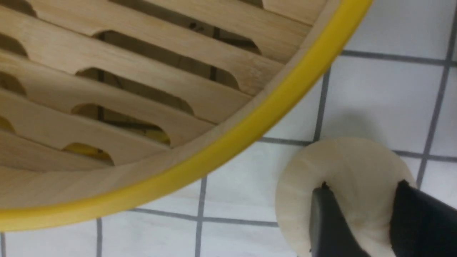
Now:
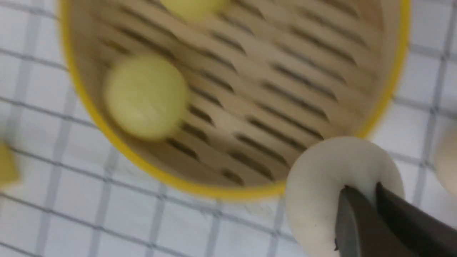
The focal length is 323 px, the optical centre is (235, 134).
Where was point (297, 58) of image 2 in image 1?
out of view
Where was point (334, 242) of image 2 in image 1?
moved
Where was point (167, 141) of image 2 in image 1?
out of view
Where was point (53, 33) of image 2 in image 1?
out of view
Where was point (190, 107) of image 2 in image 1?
out of view
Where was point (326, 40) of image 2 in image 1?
out of view
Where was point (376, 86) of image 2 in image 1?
out of view
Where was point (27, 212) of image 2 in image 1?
out of view
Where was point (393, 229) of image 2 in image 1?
on the gripper
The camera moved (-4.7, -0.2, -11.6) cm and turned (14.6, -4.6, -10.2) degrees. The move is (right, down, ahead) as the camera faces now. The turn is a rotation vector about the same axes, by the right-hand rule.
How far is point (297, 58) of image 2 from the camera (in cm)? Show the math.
Same point in image 1: out of view, so can't triangulate
Estimated depth ≈ 23.5 cm
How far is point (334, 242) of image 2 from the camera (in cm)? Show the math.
Same point in image 1: it moved, so can't triangulate
Estimated depth ≈ 11.0 cm
